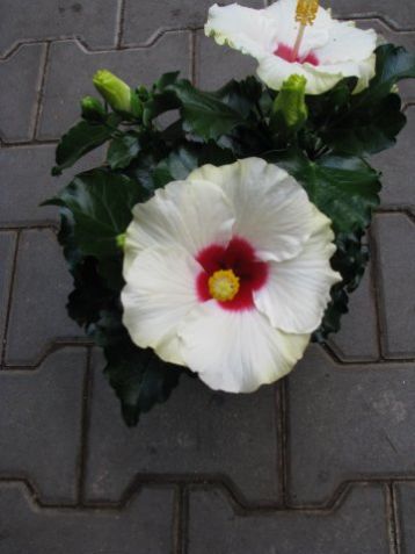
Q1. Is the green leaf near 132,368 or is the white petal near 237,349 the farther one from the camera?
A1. green leaf

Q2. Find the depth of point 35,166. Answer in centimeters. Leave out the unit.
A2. 111.0

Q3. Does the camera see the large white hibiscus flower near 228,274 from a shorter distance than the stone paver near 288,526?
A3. Yes

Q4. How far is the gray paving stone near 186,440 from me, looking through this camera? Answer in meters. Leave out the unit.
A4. 0.968

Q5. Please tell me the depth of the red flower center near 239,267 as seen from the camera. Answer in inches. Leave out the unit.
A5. 27.8

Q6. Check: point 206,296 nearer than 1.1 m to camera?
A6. Yes

